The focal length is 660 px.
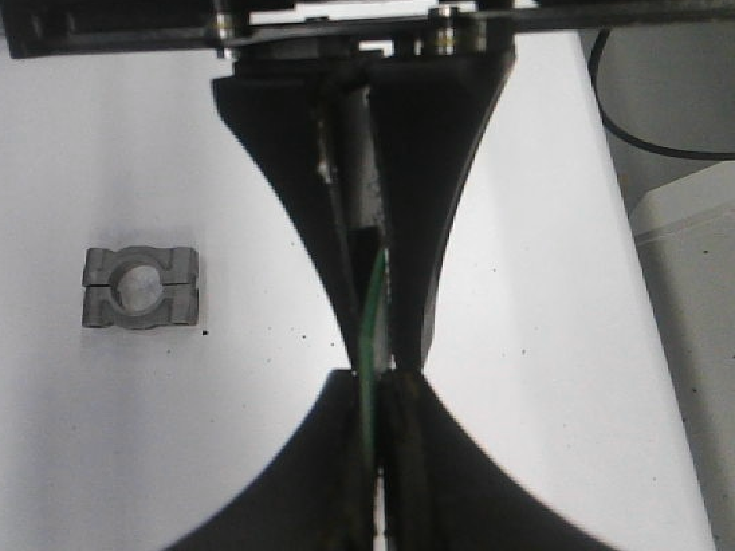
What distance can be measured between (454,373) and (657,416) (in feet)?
0.30

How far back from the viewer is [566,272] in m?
0.32

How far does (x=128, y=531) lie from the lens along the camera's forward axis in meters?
0.30

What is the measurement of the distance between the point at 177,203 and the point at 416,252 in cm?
23.3

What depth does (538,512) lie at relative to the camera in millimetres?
74

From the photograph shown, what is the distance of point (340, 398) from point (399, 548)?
0.03m

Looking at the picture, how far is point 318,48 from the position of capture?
11.1cm

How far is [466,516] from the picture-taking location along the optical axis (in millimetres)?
71

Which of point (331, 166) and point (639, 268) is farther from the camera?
point (639, 268)

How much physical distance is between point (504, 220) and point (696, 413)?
0.48 meters

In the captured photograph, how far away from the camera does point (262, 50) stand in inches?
4.51

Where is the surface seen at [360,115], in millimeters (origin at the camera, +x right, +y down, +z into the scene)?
(-1, -30, 122)

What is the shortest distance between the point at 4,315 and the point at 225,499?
0.14 metres

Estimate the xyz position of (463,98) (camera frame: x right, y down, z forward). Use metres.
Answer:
(0.016, -0.030, 0.111)

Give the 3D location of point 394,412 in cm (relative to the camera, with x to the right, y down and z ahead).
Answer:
(0.4, 2.1, 10.2)

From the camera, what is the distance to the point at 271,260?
326 millimetres

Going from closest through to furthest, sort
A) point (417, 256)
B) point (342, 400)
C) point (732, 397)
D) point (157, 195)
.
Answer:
1. point (342, 400)
2. point (417, 256)
3. point (157, 195)
4. point (732, 397)

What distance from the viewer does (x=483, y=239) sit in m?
0.32

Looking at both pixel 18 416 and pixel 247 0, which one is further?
pixel 18 416

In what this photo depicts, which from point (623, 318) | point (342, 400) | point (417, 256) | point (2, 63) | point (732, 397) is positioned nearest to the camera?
point (342, 400)

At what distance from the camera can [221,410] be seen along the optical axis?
0.31m

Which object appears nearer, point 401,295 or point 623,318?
point 401,295

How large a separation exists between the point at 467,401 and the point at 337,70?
0.721 ft
